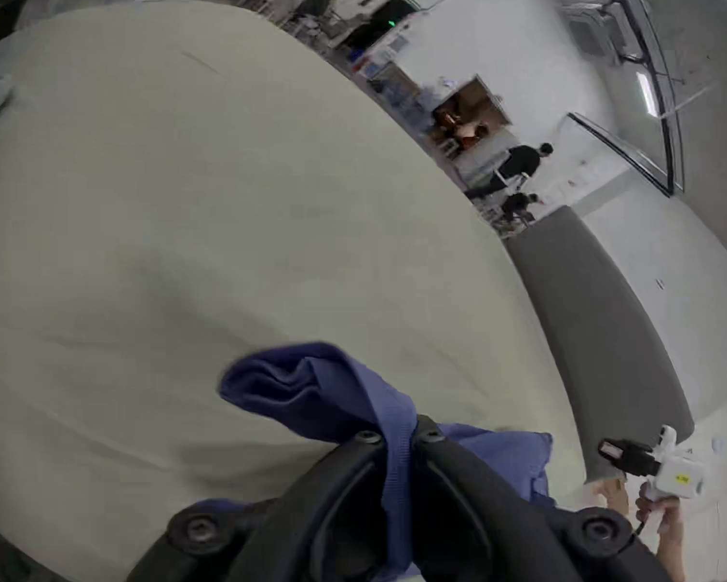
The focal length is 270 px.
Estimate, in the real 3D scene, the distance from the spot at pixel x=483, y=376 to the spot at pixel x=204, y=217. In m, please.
~0.471 m

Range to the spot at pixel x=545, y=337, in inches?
~44.2 in

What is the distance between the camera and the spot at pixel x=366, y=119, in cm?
~79.8 cm

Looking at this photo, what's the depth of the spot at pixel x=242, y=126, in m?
~0.316 m

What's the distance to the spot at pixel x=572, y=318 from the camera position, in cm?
~104.2 cm

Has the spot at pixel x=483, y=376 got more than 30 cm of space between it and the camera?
yes

